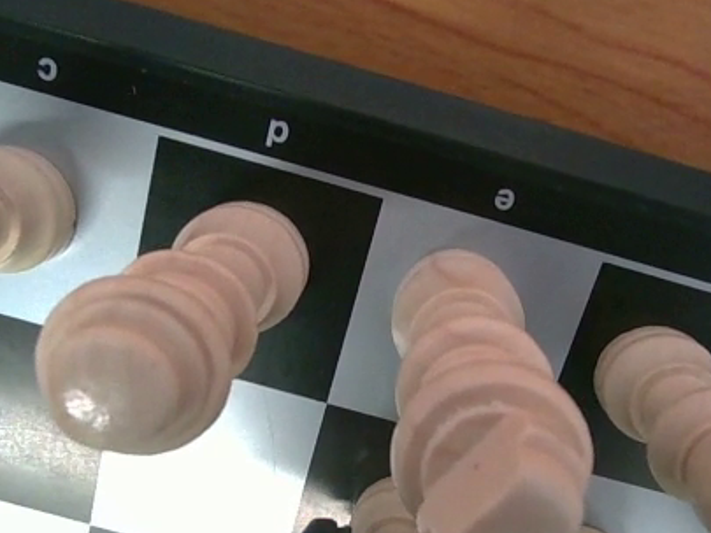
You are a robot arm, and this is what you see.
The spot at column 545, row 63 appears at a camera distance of 10.6 cm.
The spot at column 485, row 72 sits 10.6 cm from the camera.
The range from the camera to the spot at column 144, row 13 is 9.3 cm.
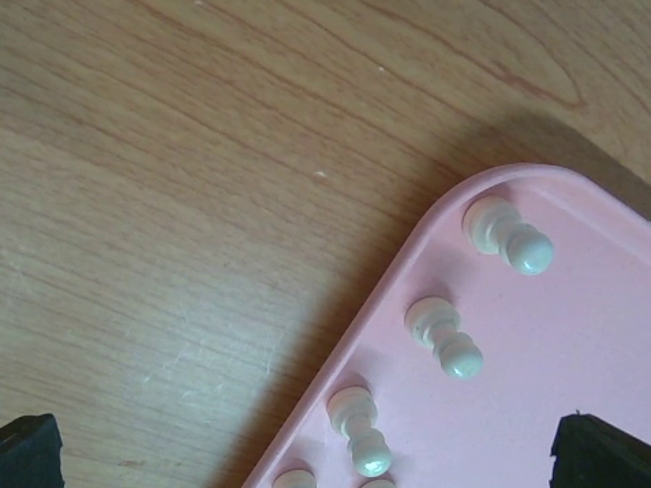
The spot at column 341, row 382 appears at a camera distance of 17.2 cm.
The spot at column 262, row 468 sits 16.6 cm from the camera.
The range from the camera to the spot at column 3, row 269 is 13.8 cm.
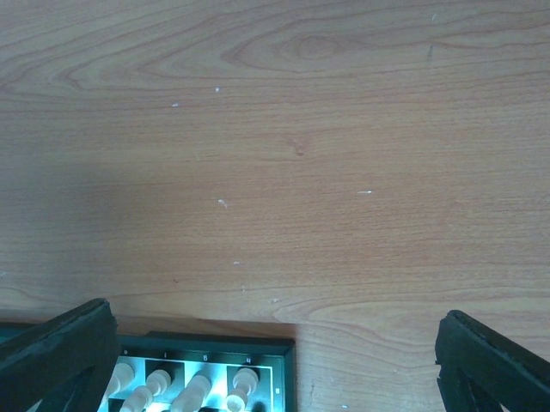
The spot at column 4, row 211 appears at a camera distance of 29.0 cm.
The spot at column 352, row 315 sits 23.5 cm from the camera.
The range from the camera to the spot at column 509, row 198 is 21.7 cm.
